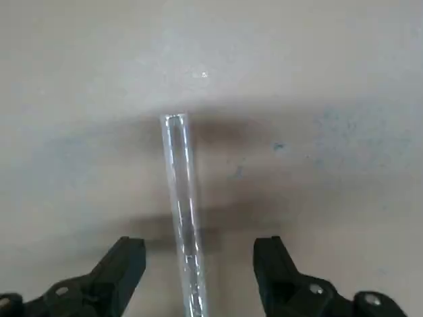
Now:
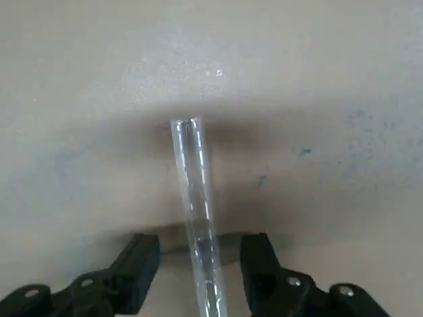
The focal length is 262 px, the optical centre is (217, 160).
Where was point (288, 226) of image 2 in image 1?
[263, 212]
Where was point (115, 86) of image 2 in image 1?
[112, 85]
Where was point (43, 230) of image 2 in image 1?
[44, 211]
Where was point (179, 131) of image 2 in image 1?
[167, 127]
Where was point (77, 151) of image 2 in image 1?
[76, 141]
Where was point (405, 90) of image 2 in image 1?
[365, 95]
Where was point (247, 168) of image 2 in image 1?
[228, 160]
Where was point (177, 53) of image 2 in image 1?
[168, 57]
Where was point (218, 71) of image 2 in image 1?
[204, 72]
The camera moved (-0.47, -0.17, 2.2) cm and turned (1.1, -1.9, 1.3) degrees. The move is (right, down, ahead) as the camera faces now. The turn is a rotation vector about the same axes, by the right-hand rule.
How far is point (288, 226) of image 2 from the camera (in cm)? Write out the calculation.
Match in image 1: (263, 212)
Lens distortion: small
With the camera's turn undone = (263, 212) rotated by (-1.1, 1.9, -1.3) degrees = (273, 216)
Shift in x = 273 - 288 = -15 px
Pixels from centre = 273 - 217 = 56 px
Depth = (focal length * move right - pixels from centre * move ahead) / shift = (262 * (-0.47) - 56 * 2.2) / (-15) = (-123.14 - 123.2) / (-15) = -246.34 / (-15) = 16.4 cm
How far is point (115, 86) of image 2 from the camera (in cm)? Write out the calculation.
Match in image 1: (112, 85)
Lens distortion: small
With the camera's turn undone = (112, 85) rotated by (-1.1, 1.9, -1.3) degrees = (121, 94)
Shift in y = 94 - 86 = 8 px, too small to triangulate
Estimated depth: about 14.8 cm
